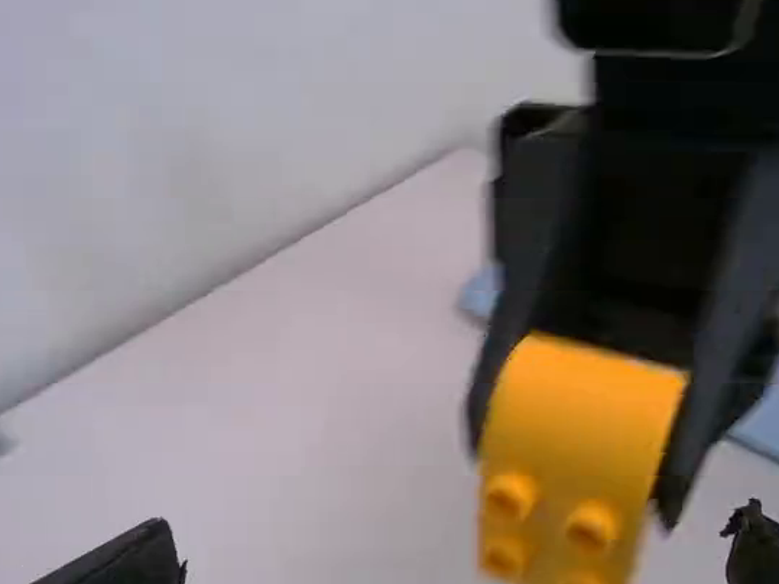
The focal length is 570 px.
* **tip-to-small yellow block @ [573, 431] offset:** 2.0cm to the right / 1.6cm up / 1.0cm forward
